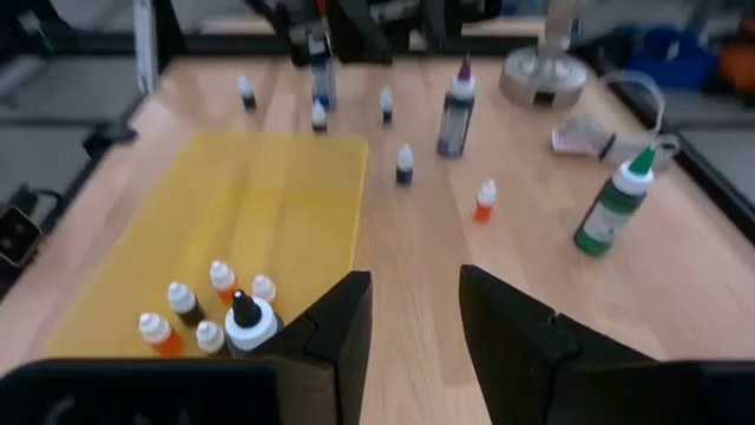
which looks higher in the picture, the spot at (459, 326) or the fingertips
the fingertips
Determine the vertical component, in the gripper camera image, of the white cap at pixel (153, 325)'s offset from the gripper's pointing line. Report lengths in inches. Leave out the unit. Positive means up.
-4.5
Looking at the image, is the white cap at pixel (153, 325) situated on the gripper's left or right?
left
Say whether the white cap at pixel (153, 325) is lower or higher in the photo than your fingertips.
lower
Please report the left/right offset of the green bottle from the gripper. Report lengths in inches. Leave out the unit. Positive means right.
7.8
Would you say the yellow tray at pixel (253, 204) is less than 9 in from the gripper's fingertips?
nope
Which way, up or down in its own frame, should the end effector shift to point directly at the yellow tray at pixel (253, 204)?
down
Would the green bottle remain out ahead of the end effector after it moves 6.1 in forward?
yep
